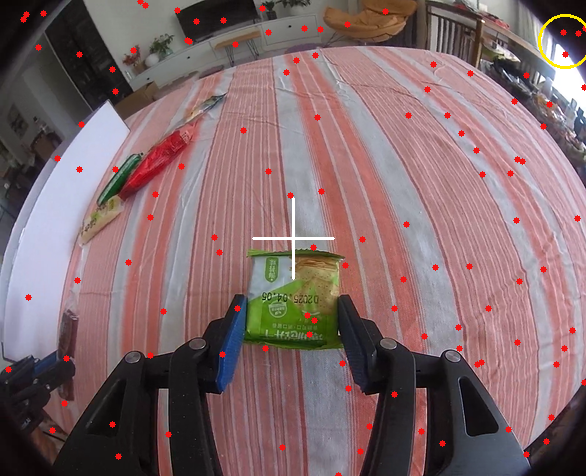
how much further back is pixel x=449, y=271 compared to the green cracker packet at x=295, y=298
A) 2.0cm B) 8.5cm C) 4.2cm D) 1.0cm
A
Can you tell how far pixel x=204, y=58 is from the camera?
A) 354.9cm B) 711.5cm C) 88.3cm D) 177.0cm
D
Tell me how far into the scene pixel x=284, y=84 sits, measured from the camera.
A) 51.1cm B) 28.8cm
B
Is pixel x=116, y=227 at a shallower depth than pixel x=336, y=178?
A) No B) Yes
A
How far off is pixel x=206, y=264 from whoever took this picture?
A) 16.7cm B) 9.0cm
A
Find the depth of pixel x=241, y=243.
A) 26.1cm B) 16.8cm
B
